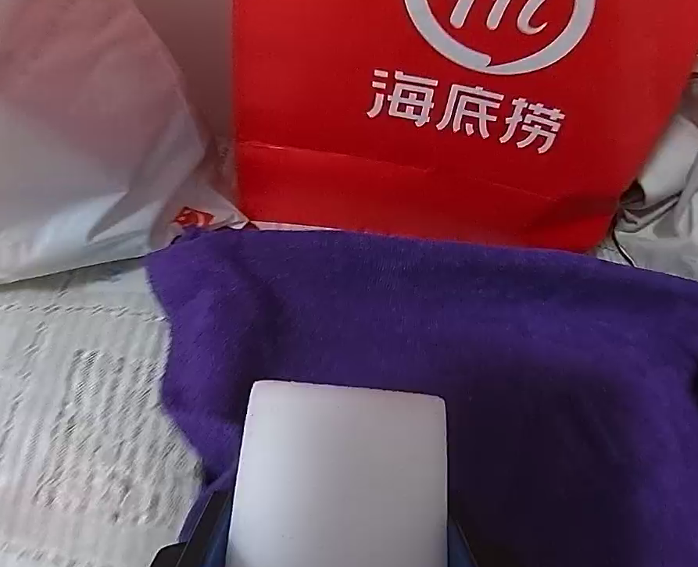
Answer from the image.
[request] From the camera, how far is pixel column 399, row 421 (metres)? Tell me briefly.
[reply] Maybe 0.112 m.
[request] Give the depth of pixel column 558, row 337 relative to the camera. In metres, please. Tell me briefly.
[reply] Roughly 0.245 m from the viewpoint.
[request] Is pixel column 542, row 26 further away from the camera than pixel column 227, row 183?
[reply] no
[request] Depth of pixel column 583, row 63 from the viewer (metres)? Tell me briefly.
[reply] 0.195 m, roughly.
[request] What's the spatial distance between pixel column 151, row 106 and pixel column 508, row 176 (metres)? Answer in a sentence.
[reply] They're about 0.183 m apart.
